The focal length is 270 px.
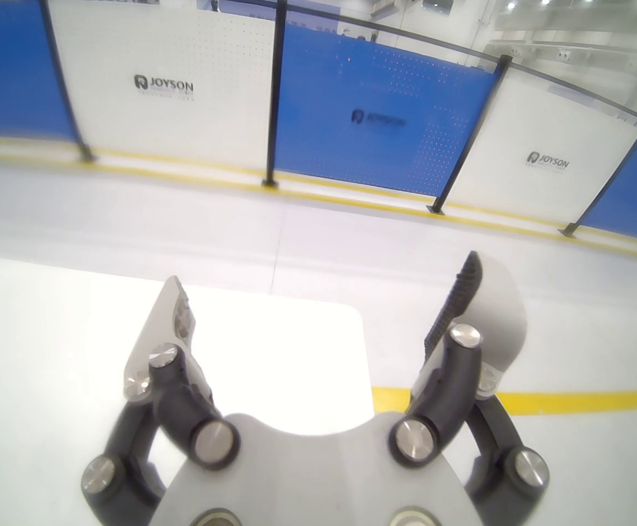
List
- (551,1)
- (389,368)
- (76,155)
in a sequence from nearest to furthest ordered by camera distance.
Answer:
1. (389,368)
2. (551,1)
3. (76,155)

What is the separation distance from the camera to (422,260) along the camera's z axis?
1694mm

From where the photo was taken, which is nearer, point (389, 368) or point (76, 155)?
point (389, 368)

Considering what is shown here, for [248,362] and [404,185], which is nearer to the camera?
[248,362]

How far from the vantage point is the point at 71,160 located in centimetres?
192.5

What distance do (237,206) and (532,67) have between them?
2237 millimetres

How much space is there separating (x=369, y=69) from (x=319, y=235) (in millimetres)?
1128

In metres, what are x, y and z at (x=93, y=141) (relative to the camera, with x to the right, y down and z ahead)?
(-1.737, -0.933, 1.964)

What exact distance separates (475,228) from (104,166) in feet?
9.593

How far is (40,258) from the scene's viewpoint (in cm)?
126.6

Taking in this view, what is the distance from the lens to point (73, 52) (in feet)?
5.156

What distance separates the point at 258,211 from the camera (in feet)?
5.969

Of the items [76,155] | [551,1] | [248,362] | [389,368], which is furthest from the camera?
[76,155]

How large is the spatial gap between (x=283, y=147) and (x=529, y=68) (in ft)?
5.880

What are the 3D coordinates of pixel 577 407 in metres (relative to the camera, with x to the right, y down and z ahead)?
(1.129, 0.630, 1.046)

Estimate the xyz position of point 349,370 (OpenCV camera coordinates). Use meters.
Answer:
(0.047, 0.164, 0.402)

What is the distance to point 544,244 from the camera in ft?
6.940

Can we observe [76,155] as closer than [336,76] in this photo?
No

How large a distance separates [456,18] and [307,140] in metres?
1.232

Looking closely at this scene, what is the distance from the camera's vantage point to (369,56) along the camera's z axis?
162.1 centimetres

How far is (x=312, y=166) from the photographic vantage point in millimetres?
2076

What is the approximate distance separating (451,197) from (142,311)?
95.97 inches

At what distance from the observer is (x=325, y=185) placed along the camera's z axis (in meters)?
2.163
